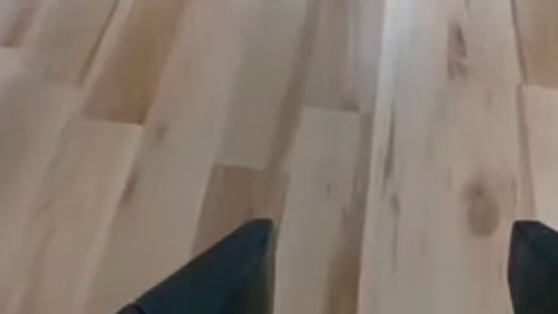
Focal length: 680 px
Find the depth of the spot at pixel x=297, y=275. Report lengths in m.
0.348
From where this photo was taken, how far away is the spot at pixel x=542, y=93? Report lengths in m.
0.420
Which object, the spot at pixel x=15, y=239 or the spot at pixel x=385, y=19, has more distance to the camera?
spot at pixel x=385, y=19
the depth at the spot at pixel x=331, y=42? Report lengths in m.
0.440
Distance between the spot at pixel x=385, y=19 and the spot at pixel x=297, y=275 please
Report lengths in m.
0.197
Looking at this photo, what's the depth of the spot at pixel x=304, y=183? Report lengths in m.
0.380
Give me the range from the camera to the spot at pixel x=109, y=227. Report lengths in m.
0.363
